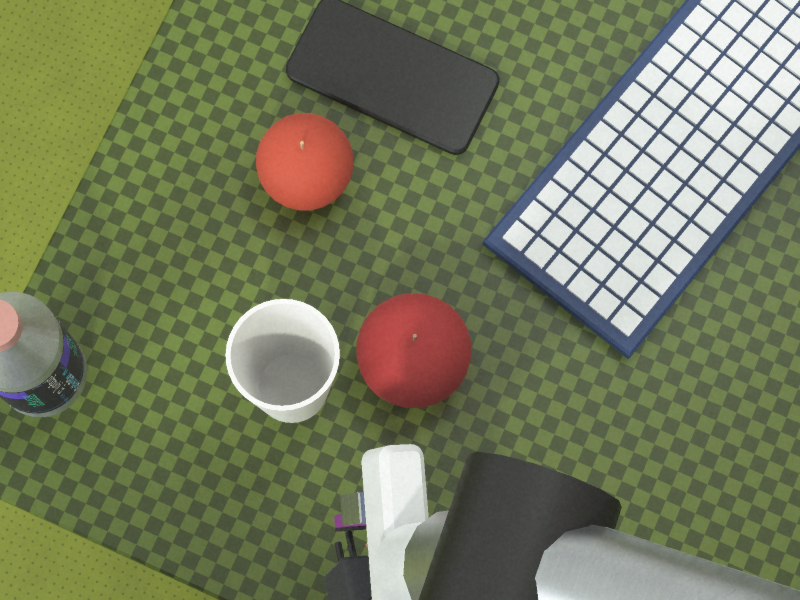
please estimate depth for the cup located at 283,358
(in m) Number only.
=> 1.22
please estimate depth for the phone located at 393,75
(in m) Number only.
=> 1.26
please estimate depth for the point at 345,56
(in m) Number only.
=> 1.27
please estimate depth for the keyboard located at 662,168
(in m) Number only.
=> 1.24
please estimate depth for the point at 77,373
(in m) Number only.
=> 1.19
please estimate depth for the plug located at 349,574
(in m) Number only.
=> 1.07
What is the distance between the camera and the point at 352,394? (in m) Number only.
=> 1.22
